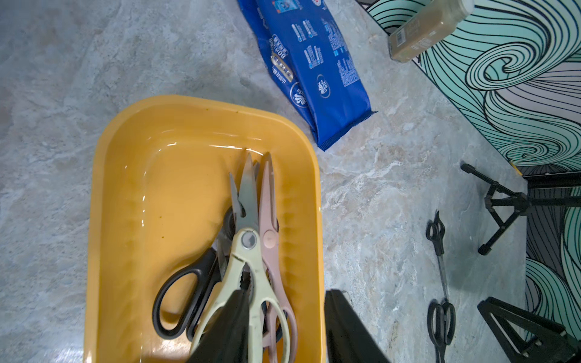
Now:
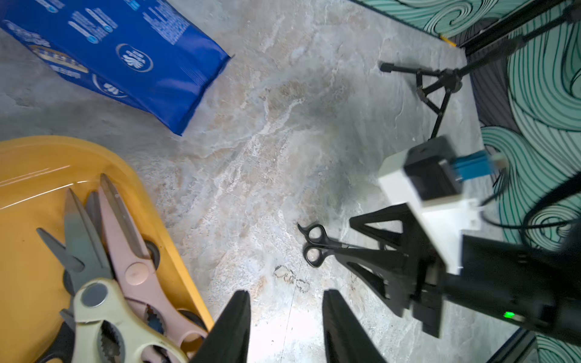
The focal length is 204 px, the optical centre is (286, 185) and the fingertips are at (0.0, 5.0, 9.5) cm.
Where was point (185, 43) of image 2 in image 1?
[350, 89]
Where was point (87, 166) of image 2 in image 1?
[269, 145]
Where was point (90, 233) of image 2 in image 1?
[255, 193]
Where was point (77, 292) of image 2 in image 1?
[238, 231]
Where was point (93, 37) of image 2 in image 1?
[311, 64]
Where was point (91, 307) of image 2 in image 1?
[245, 248]
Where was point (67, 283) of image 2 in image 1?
[227, 221]
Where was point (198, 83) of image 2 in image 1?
[347, 120]
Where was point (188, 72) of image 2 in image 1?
[345, 110]
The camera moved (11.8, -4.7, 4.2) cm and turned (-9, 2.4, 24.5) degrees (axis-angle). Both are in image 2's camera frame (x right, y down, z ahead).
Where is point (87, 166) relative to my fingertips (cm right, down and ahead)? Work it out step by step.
In image 1: (269, 145)
Lens distortion: small
Without the rotation = (269, 145) rotated by (9, -2.4, -24.5) degrees = (237, 124)
Parallax in x = 237 - 87 = 150 px
Pixels from centre = 237 - 286 = -49 px
Depth = (focal length · move right - pixels from centre · move ahead) / parallax = (204 · 11.8 - (-49) · 4.2) / 150 = (2407.2 - (-205.8)) / 150 = 2613 / 150 = 17.4 cm
Right of the camera = (x - centre x) · depth / focal length = (87 - 286) · 17.4 / 204 = -17.0 cm
Down from the camera = (y - centre y) · depth / focal length = (166 - 185) · 17.4 / 204 = -1.6 cm
Offset = (right, down, depth) - fingertips = (-17.0, -1.6, 17.4) - (0.0, 5.0, 9.5) = (-17.0, -6.6, 7.9) cm
Between the fingers? no
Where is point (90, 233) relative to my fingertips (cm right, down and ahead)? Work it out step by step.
In image 1: (255, 193)
Lens distortion: small
Without the rotation = (255, 193) rotated by (9, -2.4, -24.5) degrees = (246, 176)
Parallax in x = 246 - 90 = 156 px
Pixels from centre = 246 - 286 = -40 px
Depth = (focal length · move right - pixels from centre · move ahead) / parallax = (204 · 11.8 - (-40) · 4.2) / 156 = (2407.2 - (-168)) / 156 = 2575.2 / 156 = 16.5 cm
Right of the camera ≈ -15.9 cm
Down from the camera ≈ 3.7 cm
Offset = (right, down, depth) - fingertips = (-15.9, 3.7, 16.5) - (0.0, 5.0, 9.5) = (-15.9, -1.3, 7.0) cm
Between the fingers? no
